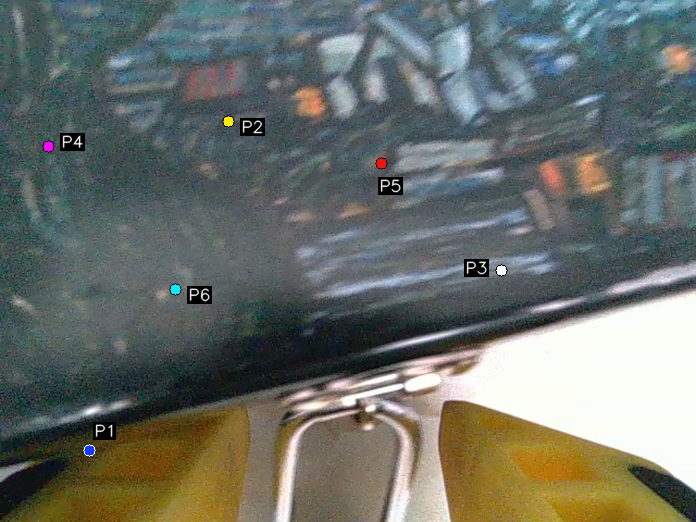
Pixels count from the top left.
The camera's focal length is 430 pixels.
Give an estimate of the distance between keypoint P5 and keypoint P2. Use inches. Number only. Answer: 0.6
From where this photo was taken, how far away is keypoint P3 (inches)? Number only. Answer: 1.7
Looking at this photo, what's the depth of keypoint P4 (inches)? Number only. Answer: 1.6
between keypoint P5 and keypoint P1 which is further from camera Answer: keypoint P1
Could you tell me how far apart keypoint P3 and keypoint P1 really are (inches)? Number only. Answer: 2.7
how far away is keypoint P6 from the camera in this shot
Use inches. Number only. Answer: 1.5
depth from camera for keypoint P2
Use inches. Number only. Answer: 1.7
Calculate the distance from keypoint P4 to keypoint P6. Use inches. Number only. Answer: 0.7
